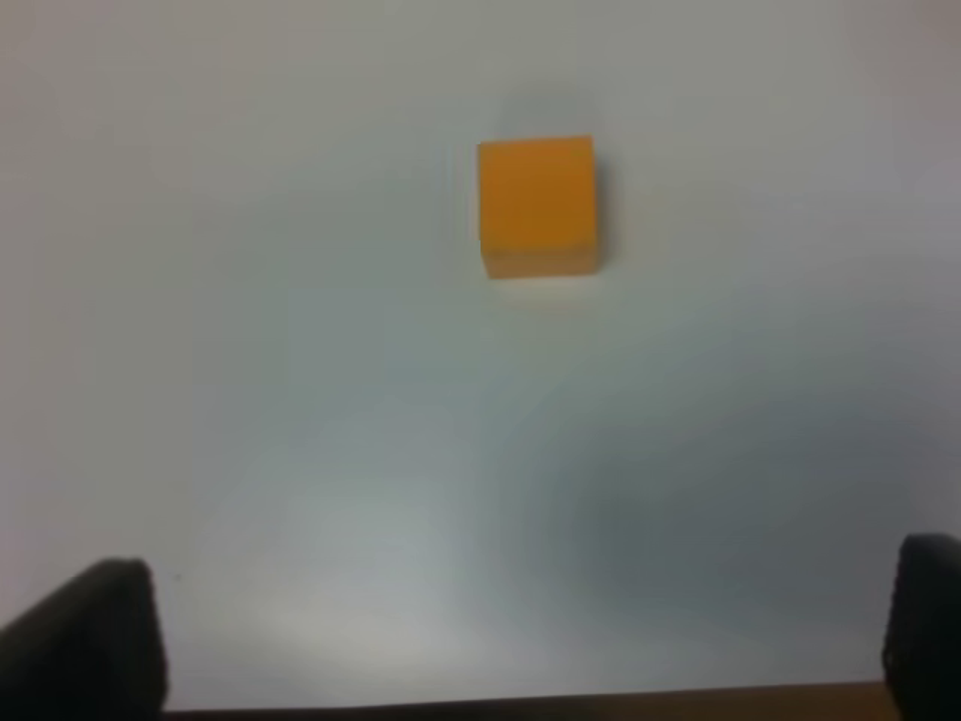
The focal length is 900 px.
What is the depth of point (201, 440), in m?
0.342
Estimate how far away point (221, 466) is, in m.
0.339
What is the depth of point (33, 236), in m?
0.365
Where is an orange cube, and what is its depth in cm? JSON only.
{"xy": [536, 205], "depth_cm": 30.7}
